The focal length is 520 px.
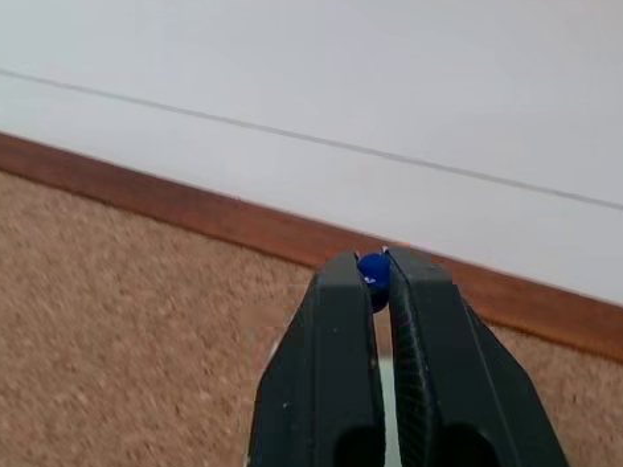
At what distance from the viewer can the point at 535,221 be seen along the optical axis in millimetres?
183

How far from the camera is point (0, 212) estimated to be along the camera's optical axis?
0.18 metres

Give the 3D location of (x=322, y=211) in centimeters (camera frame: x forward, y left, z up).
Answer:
(19.1, -0.4, 0.8)

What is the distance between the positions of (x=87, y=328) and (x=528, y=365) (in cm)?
11.8

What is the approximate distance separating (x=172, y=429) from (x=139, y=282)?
0.05m

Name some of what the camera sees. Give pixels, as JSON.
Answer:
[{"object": "blue pushpin", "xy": [371, 274]}]

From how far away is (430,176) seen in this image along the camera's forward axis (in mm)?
202

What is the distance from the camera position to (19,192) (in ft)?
0.61

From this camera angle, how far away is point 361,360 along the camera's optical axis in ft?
0.22

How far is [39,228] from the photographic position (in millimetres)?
173

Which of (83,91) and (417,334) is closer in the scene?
(417,334)

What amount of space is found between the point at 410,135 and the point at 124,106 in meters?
0.13

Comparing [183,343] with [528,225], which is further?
[528,225]

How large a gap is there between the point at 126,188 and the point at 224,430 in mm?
96

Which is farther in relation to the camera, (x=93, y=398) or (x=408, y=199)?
(x=408, y=199)

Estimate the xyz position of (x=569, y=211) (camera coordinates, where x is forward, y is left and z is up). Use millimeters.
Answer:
(186, -93, 8)

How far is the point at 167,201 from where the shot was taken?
0.578 ft

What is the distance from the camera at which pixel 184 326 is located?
144 mm
